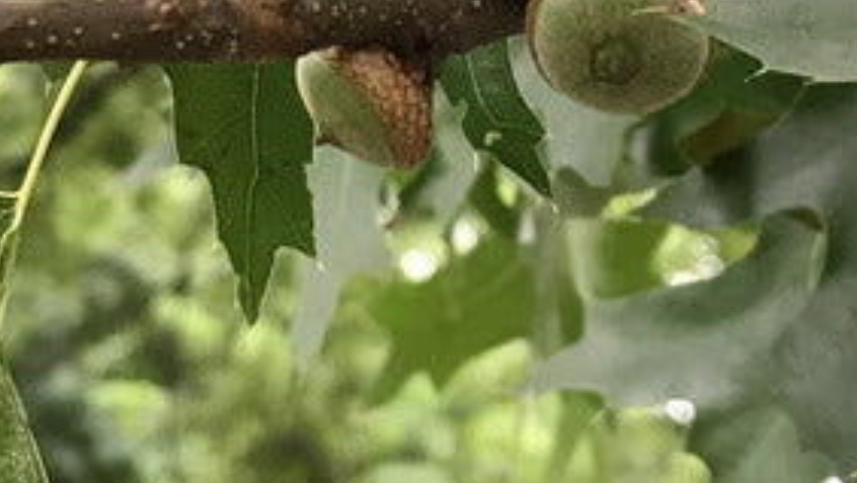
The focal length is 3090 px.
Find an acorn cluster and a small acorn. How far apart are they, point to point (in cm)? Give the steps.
Acorn cluster: at (569, 10), depth ≈ 21.2 cm
Small acorn: at (618, 28), depth ≈ 21.1 cm
Gap in the image plane ≈ 0.4 cm
Depth gap = 21.2 - 21.1 = 0.1 cm
Distance = sqrt(gap in the image plane^2 + depth gap^2) = sqrt(0.4^2 + 0.1^2) = 0.4 cm
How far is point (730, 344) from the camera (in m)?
0.319
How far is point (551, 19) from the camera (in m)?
0.214
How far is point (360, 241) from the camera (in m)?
0.333
